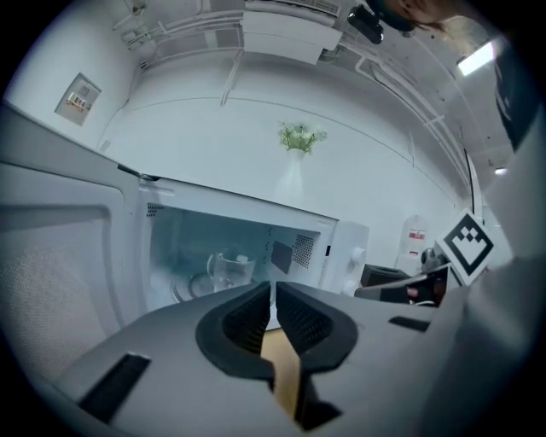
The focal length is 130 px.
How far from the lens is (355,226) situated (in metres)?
0.24

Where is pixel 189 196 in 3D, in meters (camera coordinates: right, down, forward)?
(-0.103, -0.027, 0.143)

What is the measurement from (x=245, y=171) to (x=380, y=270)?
112.9cm

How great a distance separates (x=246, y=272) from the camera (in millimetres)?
220

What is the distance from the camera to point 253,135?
3.462ft

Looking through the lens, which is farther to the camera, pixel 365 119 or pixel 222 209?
pixel 365 119

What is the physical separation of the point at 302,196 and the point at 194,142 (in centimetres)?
121.5

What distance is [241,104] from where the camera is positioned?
3.439ft

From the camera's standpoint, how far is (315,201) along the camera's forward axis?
1.11 m

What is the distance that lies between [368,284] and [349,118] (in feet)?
5.61

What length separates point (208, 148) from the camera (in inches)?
39.68

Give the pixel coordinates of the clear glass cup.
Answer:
[229, 269]

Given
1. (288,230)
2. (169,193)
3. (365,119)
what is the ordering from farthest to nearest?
(365,119) > (288,230) > (169,193)

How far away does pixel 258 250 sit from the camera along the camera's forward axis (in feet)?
1.53

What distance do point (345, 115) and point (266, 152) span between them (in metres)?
1.11

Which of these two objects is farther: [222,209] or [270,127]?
[270,127]

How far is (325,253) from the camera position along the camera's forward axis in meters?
0.25

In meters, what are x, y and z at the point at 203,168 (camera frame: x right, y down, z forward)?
(-0.603, -0.437, 1.001)
